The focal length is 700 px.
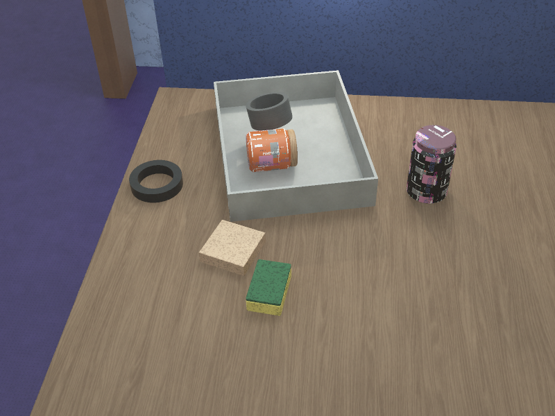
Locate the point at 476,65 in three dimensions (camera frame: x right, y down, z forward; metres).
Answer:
(0.500, -0.358, 1.754)

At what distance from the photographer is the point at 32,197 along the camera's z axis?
241.6cm

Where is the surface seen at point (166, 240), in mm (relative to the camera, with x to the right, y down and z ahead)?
(-218, 65, 1379)

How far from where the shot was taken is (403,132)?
161.8 centimetres

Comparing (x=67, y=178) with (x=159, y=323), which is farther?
(x=67, y=178)

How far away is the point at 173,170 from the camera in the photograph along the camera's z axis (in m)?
1.496

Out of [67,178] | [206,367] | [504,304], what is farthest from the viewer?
[67,178]

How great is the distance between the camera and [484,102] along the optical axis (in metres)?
1.698

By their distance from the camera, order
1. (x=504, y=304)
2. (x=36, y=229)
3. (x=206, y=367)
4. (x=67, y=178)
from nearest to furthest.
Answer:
(x=206, y=367), (x=504, y=304), (x=36, y=229), (x=67, y=178)

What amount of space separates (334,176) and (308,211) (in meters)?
0.125

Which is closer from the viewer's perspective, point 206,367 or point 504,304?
point 206,367

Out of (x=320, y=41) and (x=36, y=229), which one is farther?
(x=36, y=229)

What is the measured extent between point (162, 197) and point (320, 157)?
36.0 centimetres

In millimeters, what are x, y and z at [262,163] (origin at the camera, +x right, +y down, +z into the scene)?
(-31, -94, 1471)

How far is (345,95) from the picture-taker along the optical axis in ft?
5.249

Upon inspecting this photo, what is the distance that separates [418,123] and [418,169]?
0.284 m

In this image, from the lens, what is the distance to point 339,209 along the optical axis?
1.433 m

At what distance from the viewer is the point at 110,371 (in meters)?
1.163

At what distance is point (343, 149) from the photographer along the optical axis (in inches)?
61.88

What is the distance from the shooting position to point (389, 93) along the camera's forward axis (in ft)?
6.027

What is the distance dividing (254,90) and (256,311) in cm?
63.7

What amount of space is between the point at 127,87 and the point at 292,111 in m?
1.357

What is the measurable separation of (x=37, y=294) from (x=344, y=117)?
1101mm
